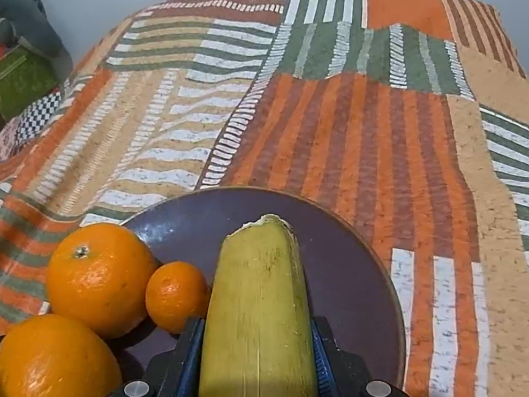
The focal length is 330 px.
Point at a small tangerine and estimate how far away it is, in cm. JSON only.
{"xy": [176, 297], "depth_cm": 14.4}
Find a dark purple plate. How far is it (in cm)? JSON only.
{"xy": [344, 262], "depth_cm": 15.4}
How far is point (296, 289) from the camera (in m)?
0.113
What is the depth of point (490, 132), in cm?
22.2
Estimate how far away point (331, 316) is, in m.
0.145
